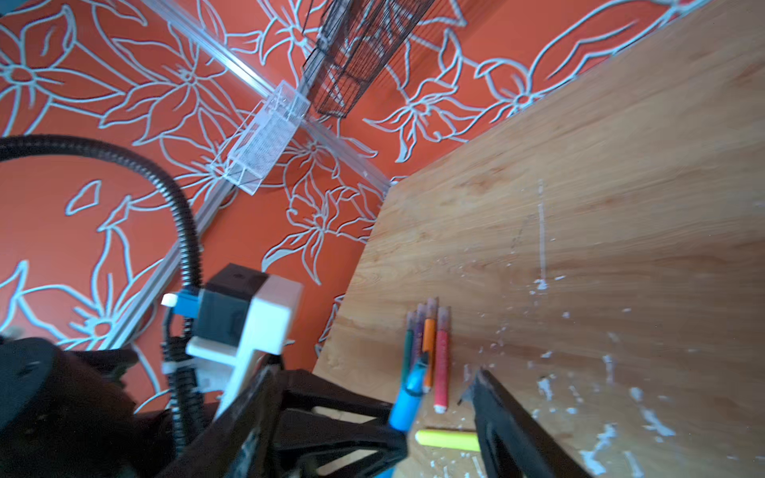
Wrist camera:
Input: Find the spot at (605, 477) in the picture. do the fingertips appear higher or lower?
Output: higher
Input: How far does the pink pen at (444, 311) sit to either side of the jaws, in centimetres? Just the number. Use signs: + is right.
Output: 11.7
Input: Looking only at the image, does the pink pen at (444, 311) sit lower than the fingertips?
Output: no
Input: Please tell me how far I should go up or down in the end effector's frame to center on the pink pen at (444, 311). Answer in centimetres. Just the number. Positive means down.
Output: 21.1
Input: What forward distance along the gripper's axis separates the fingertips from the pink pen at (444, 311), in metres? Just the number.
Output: 0.264
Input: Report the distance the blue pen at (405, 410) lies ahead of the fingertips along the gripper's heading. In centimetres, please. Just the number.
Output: 3.8
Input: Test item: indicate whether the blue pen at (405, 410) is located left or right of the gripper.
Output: right
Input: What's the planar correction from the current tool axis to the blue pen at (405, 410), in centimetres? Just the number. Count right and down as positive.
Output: (2.1, 7.7)
